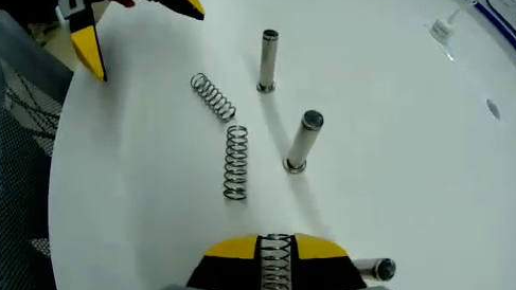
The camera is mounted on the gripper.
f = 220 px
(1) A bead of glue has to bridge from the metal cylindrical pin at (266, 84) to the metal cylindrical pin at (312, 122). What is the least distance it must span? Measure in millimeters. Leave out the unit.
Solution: 65
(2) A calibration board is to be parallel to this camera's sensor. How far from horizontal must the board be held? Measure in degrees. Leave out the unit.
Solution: 28
